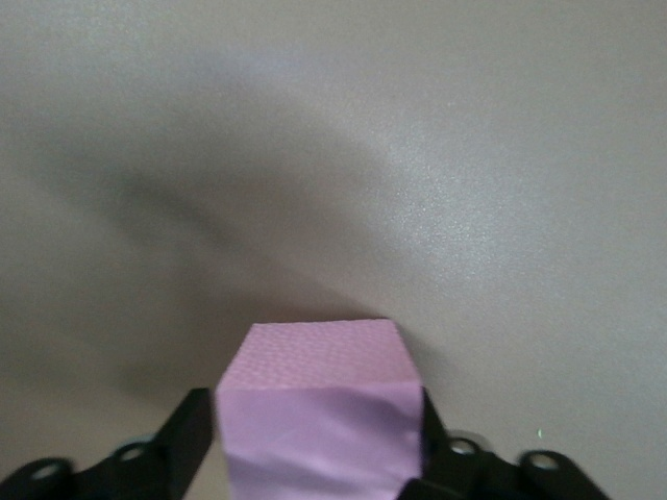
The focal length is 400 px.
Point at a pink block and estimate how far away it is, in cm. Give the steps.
Location: (318, 400)
Endpoints: (218, 409), (421, 409)
Size in the image = 421 − 218 = 203 px
Physical size ≈ 5.5 cm
Depth = focal length × physical size / size in the image = 400 × 5.5 / 203 = 10.8 cm
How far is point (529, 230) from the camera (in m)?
0.165
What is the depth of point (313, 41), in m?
0.153
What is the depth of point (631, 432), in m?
0.180
